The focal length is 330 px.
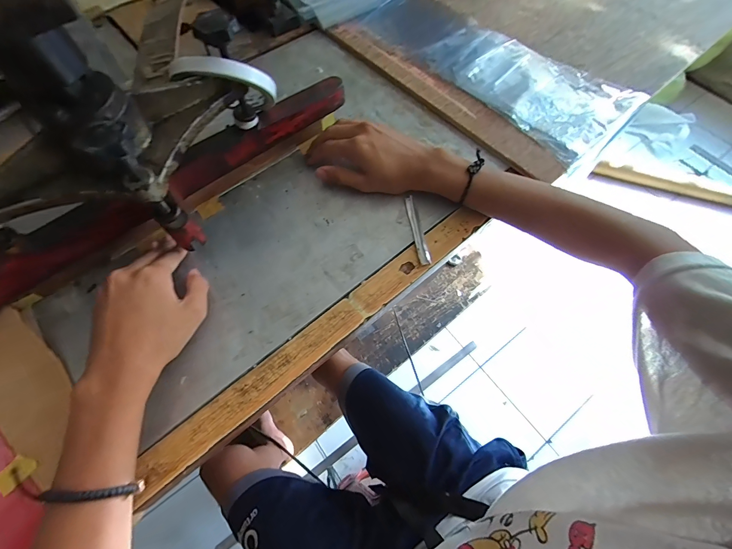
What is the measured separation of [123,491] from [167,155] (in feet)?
0.839

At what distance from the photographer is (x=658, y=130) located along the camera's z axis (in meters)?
1.517

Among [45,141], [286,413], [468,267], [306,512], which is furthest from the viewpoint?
[468,267]

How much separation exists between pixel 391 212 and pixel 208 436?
0.290 metres

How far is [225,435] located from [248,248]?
19.0cm

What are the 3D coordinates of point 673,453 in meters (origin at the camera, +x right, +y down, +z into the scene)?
(0.225, 0.131, 0.240)

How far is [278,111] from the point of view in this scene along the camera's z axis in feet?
1.229

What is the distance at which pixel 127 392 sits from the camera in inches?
10.03

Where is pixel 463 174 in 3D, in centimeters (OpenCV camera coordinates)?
(10.7, -11.0, 36.0)

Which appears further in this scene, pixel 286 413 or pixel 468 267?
pixel 468 267

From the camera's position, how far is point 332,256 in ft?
1.181

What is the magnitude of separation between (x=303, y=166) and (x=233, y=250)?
13.8cm

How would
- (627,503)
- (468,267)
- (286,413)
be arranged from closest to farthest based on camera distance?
1. (627,503)
2. (286,413)
3. (468,267)

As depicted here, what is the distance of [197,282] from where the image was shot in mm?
318

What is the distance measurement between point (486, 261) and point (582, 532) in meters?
1.080

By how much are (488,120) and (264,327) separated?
0.381 meters

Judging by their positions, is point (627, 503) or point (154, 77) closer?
point (627, 503)

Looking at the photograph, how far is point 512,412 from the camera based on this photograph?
107.9 cm

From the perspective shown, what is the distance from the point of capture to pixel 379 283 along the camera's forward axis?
1.138 ft

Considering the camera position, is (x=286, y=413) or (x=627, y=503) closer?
(x=627, y=503)

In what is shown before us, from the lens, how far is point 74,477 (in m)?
0.223

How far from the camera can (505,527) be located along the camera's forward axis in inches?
13.21

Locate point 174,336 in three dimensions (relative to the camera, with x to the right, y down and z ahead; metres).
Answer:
(-0.168, 0.054, 0.287)
